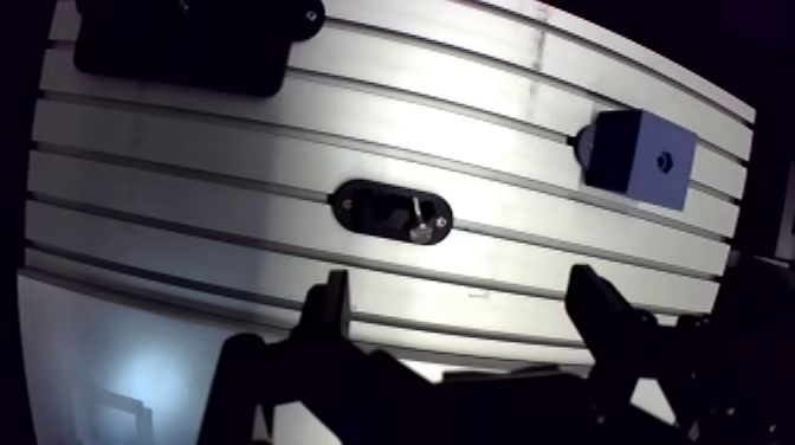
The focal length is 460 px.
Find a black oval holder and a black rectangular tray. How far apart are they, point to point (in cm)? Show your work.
Black oval holder: at (372, 208), depth: about 37.3 cm
Black rectangular tray: at (178, 46), depth: about 33.7 cm
Offset in the image plane: about 21.6 cm
Depth offset = 37.3 - 33.7 = 3.6 cm
Distance = sqrt(offset in the image plane^2 + depth offset^2) = sqrt(21.6^2 + 3.6^2) = 21.9 cm
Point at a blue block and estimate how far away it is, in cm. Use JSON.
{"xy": [621, 165], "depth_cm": 34.9}
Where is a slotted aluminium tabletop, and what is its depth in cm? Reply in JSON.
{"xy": [178, 178], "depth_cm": 36.7}
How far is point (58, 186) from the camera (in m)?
0.35
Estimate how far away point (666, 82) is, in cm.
40.5
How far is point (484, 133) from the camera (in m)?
0.39
